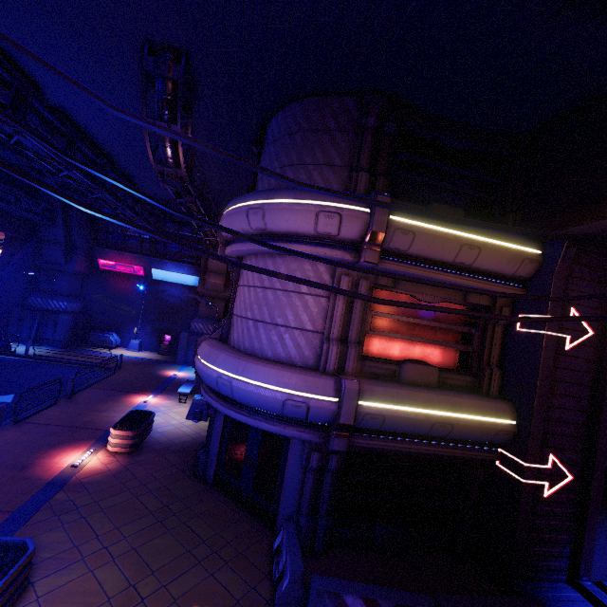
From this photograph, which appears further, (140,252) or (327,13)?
(140,252)

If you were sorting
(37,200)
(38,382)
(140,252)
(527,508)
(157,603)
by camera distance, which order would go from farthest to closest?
(140,252) → (37,200) → (38,382) → (527,508) → (157,603)

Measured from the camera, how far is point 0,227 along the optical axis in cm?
2314

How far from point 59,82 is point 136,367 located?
58.4 ft

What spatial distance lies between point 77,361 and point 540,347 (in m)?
26.2

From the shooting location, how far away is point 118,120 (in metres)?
12.6

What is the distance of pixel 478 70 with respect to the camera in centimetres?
738

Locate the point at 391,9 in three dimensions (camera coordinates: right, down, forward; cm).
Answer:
(183, -611, 632)

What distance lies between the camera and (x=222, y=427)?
1013 cm

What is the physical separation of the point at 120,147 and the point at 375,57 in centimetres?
1329

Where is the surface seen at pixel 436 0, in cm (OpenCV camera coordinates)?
(263, -598, 599)

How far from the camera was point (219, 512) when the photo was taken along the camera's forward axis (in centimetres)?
887

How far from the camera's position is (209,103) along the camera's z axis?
1044 cm

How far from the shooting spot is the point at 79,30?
8266mm

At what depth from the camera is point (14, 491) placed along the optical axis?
8305mm

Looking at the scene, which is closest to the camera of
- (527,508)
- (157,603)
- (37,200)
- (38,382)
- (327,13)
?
(157,603)

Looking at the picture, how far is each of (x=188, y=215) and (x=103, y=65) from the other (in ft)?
38.2

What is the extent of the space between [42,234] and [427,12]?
1149 inches

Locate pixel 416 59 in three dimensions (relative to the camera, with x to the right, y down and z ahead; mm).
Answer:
(2747, -5919, 7355)

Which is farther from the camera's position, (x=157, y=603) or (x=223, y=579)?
(x=223, y=579)

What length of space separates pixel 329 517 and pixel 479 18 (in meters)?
12.1

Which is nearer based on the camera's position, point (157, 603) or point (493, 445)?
point (157, 603)

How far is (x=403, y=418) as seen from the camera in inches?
300
